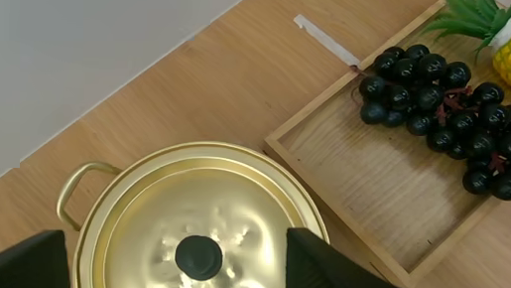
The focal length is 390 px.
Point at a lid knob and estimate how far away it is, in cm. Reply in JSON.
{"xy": [197, 253], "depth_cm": 23.0}
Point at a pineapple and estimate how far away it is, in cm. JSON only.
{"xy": [473, 15], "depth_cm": 32.8}
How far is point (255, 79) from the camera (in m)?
0.389
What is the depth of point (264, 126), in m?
0.368
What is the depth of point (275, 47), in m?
0.401
